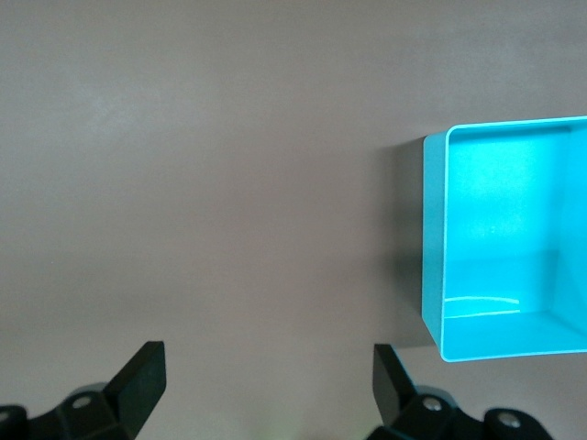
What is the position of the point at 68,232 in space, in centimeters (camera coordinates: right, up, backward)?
(-35.1, -1.7, -54.2)

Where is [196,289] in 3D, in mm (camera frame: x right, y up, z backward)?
(-159, -108, -567)

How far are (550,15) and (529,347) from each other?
470 mm

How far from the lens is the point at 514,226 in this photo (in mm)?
555

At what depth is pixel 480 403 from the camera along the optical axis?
627 mm

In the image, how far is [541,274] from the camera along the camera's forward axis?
0.574 meters

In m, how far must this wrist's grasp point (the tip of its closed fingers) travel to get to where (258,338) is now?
0.449

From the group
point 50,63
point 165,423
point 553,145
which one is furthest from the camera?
point 165,423

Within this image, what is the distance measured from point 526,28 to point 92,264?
2.394 ft

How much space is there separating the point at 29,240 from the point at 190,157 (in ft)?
0.938

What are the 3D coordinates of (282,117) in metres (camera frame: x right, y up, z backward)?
(-0.019, 0.150, -0.512)

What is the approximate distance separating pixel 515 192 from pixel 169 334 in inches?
23.48

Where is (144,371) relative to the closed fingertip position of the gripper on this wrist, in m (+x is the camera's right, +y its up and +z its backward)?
(-0.045, 0.005, 0.035)

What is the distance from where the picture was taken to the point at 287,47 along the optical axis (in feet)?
1.612

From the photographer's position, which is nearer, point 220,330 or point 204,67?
point 204,67

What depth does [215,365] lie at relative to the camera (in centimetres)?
59.8

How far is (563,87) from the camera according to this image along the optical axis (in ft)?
1.679

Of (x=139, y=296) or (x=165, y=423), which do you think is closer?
(x=139, y=296)

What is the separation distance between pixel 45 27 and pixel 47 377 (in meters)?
0.547

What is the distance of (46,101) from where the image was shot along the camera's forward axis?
1.639 ft

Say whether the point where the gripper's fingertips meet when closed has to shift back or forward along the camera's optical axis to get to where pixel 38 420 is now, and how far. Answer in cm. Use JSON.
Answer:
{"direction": "back", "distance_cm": 5.9}

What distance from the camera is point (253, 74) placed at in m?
0.498

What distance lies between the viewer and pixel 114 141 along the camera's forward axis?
1.686 ft

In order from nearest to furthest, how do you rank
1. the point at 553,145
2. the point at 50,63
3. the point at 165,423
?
the point at 50,63, the point at 553,145, the point at 165,423

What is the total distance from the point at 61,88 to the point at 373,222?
1.613 feet

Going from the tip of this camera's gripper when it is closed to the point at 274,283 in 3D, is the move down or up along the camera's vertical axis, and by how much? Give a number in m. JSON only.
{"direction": "down", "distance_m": 0.040}

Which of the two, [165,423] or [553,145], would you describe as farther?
[165,423]
